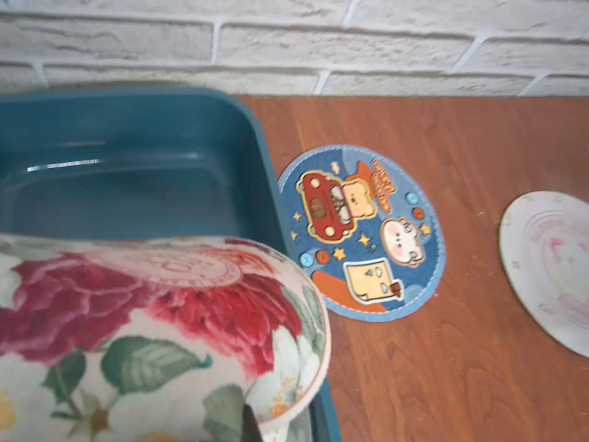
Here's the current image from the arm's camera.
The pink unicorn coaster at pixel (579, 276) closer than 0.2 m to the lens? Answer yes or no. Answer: No
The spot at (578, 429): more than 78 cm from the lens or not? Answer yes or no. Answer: No
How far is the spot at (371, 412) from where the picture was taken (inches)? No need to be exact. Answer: 11 in
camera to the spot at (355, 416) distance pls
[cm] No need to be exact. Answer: 27 cm
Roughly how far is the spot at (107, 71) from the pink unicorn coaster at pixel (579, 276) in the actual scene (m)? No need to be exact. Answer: 0.55 m
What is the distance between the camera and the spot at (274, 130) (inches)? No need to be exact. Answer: 14 in
